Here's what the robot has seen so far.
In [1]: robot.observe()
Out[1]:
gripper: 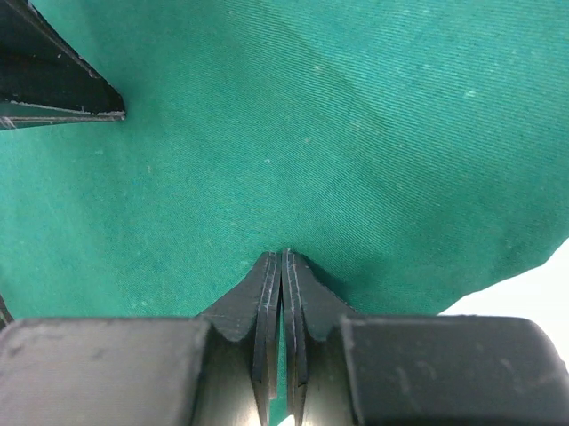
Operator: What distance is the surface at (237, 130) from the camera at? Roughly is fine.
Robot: 6 inches
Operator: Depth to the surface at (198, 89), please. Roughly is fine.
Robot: 7 inches
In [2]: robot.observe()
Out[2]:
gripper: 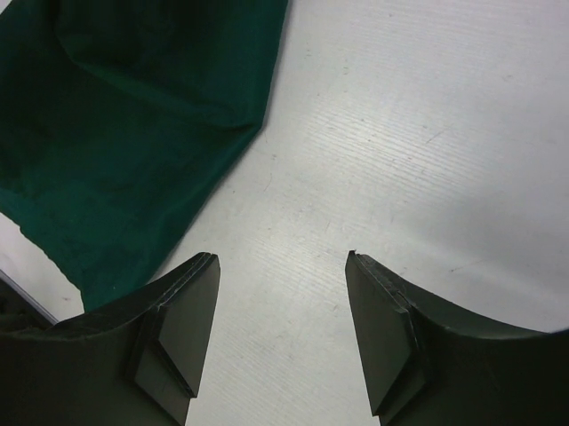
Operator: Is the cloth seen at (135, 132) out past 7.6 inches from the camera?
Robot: yes
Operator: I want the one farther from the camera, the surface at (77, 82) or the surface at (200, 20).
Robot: the surface at (77, 82)
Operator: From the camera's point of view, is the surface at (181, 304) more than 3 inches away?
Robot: yes
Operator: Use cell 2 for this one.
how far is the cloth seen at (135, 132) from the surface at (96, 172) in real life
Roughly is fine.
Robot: 3 inches
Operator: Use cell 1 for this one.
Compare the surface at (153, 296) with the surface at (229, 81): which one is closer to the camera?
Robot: the surface at (229, 81)
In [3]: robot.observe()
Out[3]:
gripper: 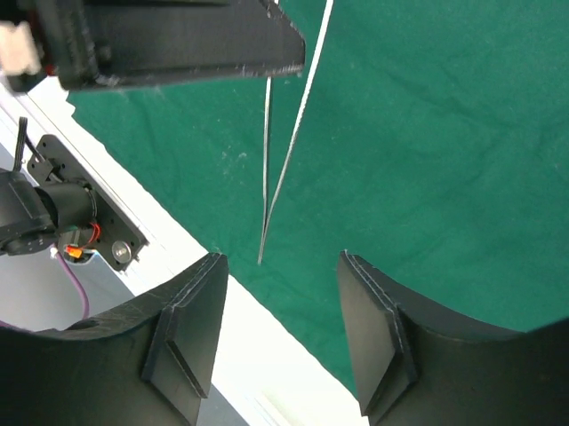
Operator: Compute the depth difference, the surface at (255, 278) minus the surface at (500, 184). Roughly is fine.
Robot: 4 inches
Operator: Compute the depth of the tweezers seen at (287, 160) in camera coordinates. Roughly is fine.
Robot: 14 inches
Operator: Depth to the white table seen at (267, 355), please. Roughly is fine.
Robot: 17 inches
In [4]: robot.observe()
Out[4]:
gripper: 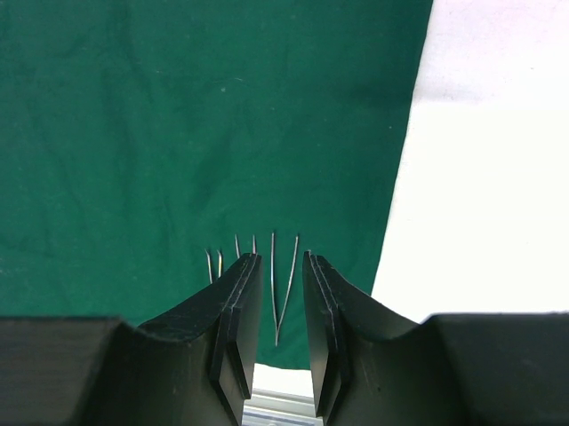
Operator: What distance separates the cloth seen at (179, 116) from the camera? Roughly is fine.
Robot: 10 inches
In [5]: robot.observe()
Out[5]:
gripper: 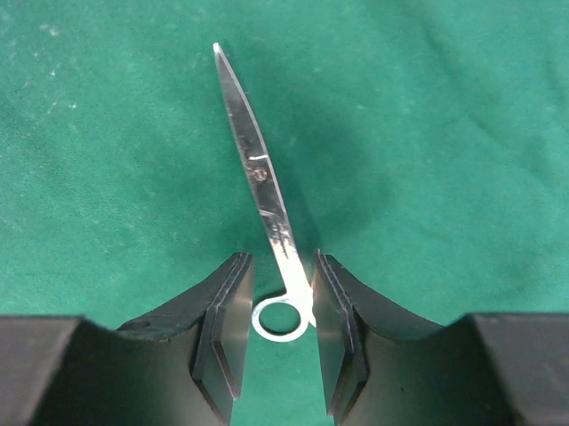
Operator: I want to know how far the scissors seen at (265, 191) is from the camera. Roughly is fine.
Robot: 6 inches
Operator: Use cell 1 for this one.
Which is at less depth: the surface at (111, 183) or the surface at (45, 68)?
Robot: the surface at (45, 68)
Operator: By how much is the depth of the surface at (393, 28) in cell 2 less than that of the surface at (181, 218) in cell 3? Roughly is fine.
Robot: 6 inches
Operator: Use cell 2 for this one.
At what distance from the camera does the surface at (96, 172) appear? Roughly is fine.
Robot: 16 inches
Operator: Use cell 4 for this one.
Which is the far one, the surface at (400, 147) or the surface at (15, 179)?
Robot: the surface at (15, 179)
